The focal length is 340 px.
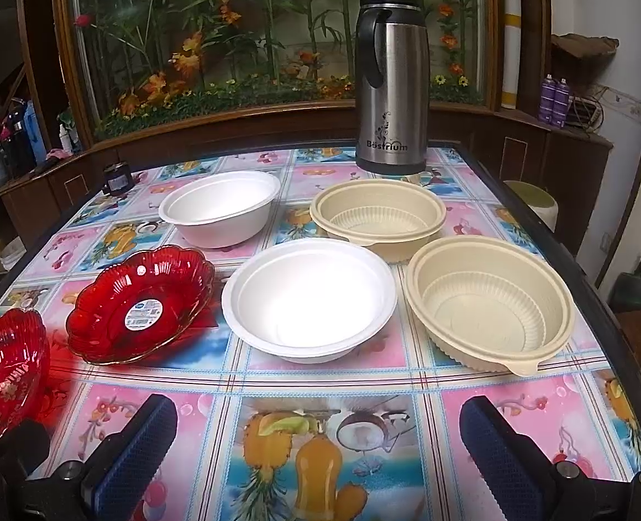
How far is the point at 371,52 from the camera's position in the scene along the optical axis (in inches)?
15.76

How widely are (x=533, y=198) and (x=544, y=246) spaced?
0.968 m

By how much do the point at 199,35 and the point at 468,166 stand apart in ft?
3.845

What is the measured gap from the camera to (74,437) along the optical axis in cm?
19.3

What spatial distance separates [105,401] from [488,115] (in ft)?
4.877

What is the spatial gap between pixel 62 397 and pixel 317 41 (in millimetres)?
1408

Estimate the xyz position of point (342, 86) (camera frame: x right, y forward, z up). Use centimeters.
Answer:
(9.0, 124.4, 70.5)

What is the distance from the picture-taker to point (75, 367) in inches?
10.01

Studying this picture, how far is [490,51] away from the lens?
1094 mm

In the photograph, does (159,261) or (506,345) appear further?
(159,261)

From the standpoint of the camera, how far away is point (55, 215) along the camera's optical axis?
128.6 centimetres

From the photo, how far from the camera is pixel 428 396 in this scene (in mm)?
220

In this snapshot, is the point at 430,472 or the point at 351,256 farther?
the point at 351,256

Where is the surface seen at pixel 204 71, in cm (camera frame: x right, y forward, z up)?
(-47.5, 120.7, 80.2)

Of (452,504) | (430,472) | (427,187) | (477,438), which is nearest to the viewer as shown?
(477,438)

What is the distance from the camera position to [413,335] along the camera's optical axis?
270 millimetres

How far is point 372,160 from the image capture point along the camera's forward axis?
1.804 ft

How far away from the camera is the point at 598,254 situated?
50.07 inches

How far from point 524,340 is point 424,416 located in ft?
0.401

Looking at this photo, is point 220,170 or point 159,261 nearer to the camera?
point 159,261

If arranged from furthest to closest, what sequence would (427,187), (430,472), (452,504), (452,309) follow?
(427,187) > (452,309) > (430,472) > (452,504)

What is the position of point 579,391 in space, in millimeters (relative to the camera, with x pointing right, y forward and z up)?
(212, 201, -99)
